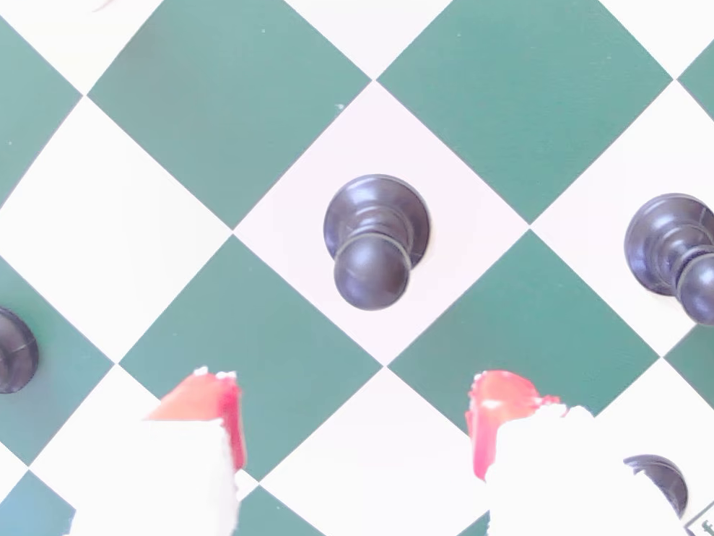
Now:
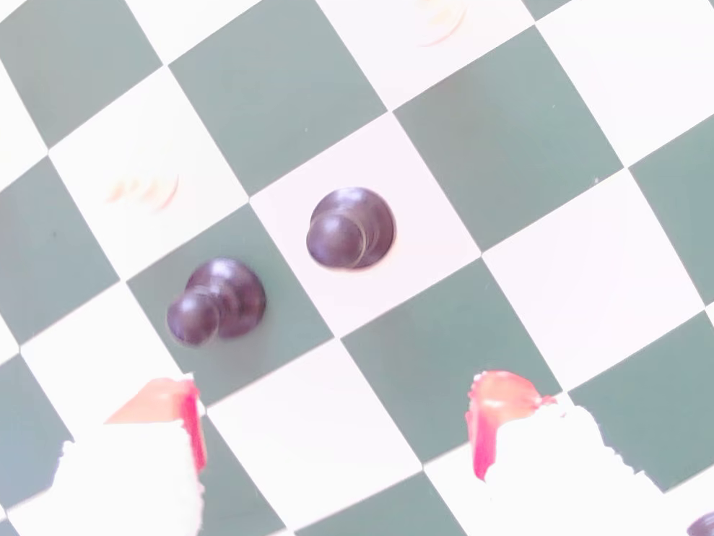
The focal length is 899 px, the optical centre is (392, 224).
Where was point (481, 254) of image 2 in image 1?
[233, 232]
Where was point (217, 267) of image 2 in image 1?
out of view
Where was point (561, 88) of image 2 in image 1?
[266, 11]
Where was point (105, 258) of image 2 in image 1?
out of view
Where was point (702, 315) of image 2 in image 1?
[529, 235]
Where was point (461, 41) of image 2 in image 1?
out of view
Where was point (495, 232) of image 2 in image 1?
[240, 203]
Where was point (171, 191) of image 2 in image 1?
out of view
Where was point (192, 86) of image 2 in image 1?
out of view
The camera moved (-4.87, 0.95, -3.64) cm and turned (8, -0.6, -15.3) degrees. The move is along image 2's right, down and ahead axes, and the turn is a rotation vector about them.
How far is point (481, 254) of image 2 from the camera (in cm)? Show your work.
Same point in image 1: (233, 232)
Lens distortion: small
Without the rotation = (233, 232) rotated by (-8, 0.6, 15.3) degrees = (228, 315)
Disparity in x = 228 - 481 = -253 px
Pixels from centre = 228 - 392 = -164 px
Depth = (focal length * move right - pixels from centre * move ahead) / disparity = (899 * (-4.87) - (-164) * (-3.64)) / (-253) = (-4378.13 - 596.96) / (-253) = -4975.09 / (-253) = 19.7 cm
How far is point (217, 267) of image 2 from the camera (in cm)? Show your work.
Same point in image 1: out of view, so can't triangulate
Estimated depth: about 19.6 cm
